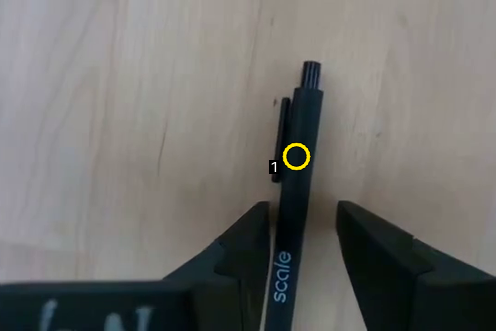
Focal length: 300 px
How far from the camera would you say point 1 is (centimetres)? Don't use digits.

ten centimetres

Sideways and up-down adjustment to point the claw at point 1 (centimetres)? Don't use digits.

one centimetre left and two centimetres up

